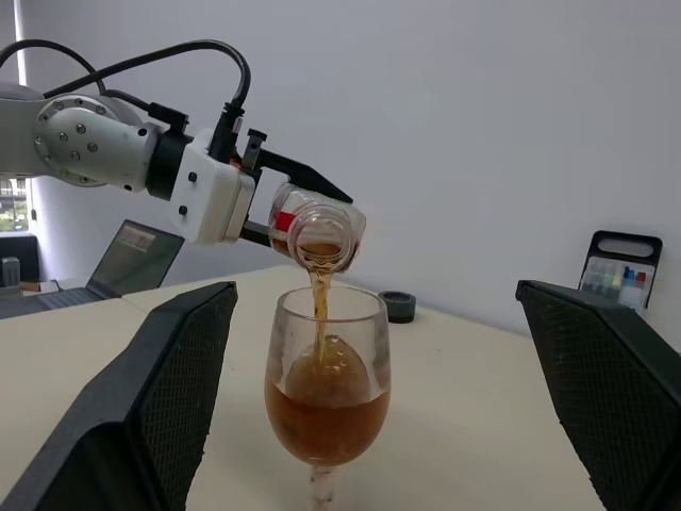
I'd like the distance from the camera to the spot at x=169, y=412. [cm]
About 6.6 cm.
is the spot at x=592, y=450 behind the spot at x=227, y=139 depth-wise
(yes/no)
No.
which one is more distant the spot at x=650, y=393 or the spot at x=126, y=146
The spot at x=126, y=146.
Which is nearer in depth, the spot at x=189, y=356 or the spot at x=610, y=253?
The spot at x=189, y=356.
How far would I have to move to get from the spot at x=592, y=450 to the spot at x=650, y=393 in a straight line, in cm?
About 2.0 cm.
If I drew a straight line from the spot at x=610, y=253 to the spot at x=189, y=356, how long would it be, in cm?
About 61.9 cm.
